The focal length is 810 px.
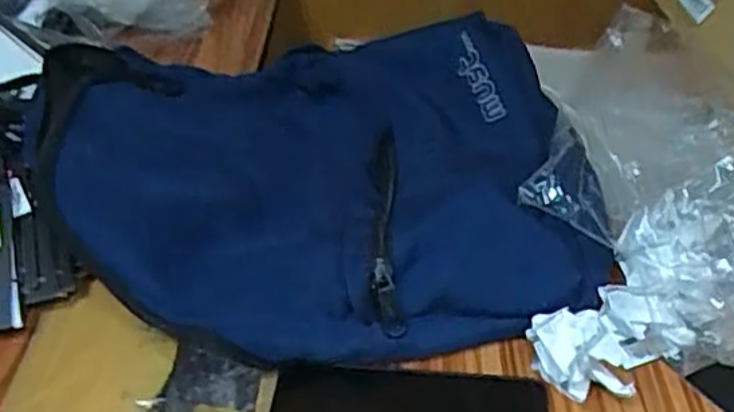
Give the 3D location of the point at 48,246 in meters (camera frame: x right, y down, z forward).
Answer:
(-0.224, 0.028, 0.583)

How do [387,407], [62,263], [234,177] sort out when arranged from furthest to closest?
[234,177], [62,263], [387,407]

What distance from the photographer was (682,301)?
20.95 inches

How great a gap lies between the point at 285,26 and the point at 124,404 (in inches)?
24.54

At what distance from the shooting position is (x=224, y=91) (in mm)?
723

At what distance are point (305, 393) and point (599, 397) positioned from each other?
19.0 cm

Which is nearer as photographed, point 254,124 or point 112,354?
point 112,354

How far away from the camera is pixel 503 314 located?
1.798 feet

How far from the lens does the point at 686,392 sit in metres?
0.53

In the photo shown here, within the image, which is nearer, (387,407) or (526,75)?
(387,407)

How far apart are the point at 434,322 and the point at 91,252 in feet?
0.74

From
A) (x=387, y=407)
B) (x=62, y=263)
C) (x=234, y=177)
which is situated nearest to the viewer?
(x=387, y=407)

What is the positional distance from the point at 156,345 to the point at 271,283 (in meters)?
0.09

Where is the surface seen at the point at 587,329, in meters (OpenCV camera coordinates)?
(0.145, 0.081, 0.526)

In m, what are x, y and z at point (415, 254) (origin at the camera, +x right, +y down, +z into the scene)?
(0.031, 0.031, 0.521)

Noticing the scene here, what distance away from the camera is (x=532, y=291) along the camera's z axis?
0.55 m

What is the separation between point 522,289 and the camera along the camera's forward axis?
54.5 cm

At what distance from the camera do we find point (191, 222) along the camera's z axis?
0.59m

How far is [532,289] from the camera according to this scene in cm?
54.5

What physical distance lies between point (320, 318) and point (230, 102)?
0.850 feet

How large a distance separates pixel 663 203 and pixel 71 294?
43.0 centimetres

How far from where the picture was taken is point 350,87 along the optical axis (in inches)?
29.17
